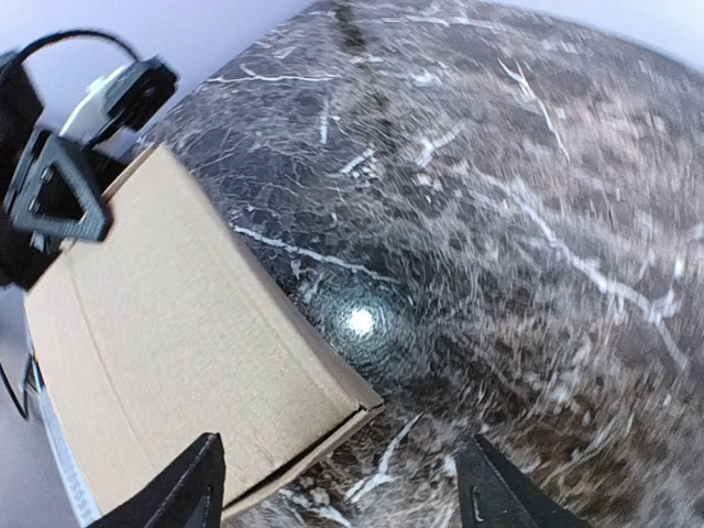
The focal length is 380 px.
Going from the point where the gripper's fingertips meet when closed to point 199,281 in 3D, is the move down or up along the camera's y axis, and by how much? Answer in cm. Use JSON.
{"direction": "up", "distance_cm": 4.5}

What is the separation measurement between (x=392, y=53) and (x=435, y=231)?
0.967ft

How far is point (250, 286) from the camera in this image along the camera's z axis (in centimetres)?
14.7

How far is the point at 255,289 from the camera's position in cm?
14.6

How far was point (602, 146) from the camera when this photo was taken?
0.271 meters

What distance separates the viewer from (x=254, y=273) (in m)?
0.150

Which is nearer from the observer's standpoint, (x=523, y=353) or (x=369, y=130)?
(x=523, y=353)

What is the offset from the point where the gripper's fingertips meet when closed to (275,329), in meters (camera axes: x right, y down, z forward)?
(-0.025, -0.028, 0.046)

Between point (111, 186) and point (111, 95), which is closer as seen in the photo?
point (111, 186)

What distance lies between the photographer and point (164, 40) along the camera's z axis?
53.9 cm

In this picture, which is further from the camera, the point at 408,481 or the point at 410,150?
the point at 410,150

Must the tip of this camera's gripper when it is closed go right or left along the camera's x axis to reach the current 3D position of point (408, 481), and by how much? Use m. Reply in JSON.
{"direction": "right", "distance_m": 0.040}

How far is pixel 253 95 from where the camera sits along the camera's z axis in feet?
1.603

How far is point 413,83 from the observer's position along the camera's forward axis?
389 mm

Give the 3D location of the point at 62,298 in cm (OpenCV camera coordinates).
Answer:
(-15.7, 1.9, 17.1)

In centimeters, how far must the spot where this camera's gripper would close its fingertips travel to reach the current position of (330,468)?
14.9

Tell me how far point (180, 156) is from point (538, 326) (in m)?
0.465

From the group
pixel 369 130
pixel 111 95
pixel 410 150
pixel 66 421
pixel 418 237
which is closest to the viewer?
pixel 66 421

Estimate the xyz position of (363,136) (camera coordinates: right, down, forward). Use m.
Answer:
(0.022, -0.129, 0.365)

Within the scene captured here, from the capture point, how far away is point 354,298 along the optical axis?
277 mm

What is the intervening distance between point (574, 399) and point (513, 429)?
0.043 m

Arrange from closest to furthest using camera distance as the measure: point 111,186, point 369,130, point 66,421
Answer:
1. point 66,421
2. point 111,186
3. point 369,130

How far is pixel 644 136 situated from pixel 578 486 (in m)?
0.304

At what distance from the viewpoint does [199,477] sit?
0.078m

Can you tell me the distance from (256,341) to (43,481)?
38.2 cm

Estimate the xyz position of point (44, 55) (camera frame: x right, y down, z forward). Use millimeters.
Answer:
(-473, -334, 406)

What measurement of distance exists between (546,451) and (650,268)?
15.0 centimetres
